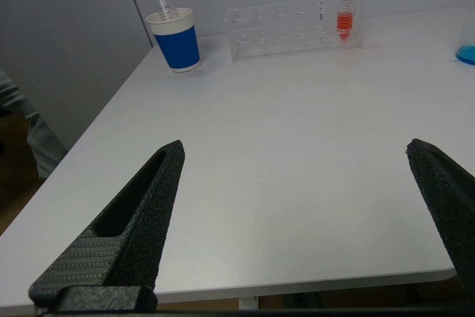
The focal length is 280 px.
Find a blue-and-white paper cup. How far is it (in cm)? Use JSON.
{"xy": [174, 30], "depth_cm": 47.0}
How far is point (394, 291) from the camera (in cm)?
21.7
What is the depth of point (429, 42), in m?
0.50
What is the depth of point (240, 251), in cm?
23.3
